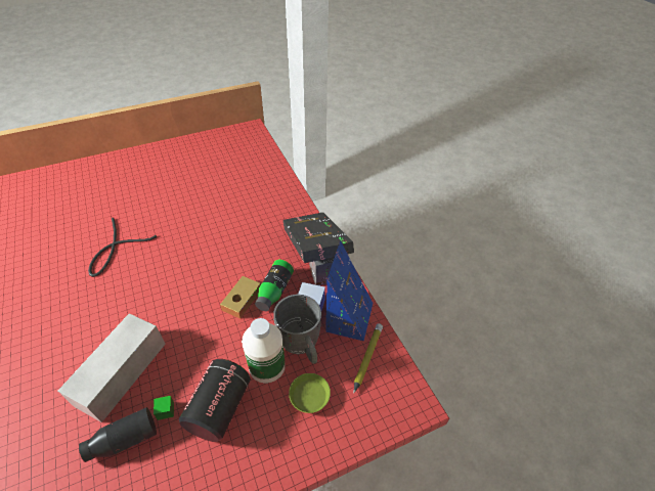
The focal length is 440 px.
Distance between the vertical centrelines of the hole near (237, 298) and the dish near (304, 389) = 24.0 centimetres
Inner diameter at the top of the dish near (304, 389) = 6.8 centimetres
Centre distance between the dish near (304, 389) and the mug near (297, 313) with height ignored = 11.8 centimetres
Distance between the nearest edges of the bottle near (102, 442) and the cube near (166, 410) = 0.6 centimetres
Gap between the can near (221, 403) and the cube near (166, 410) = 2.9 centimetres
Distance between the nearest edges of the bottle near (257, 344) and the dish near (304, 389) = 2.9 centimetres
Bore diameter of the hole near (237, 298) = 1.9 centimetres
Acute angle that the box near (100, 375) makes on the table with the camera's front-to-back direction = 24 degrees
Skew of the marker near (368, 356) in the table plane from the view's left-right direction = 68 degrees
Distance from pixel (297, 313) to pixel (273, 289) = 6.6 centimetres
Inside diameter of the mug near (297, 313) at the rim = 7.8 centimetres
